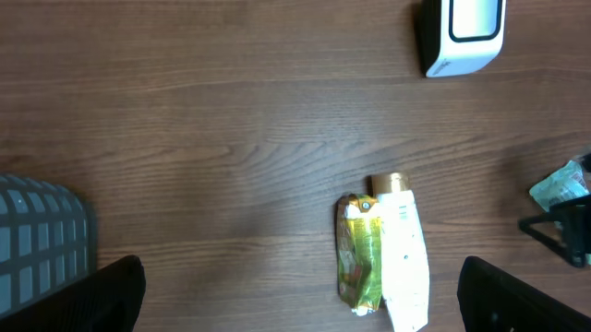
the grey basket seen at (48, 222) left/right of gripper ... left
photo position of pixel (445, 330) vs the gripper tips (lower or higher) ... lower
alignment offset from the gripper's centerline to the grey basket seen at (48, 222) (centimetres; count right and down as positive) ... (-23.6, 10.0)
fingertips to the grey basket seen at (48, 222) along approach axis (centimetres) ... 15.9
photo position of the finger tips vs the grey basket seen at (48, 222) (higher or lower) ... lower
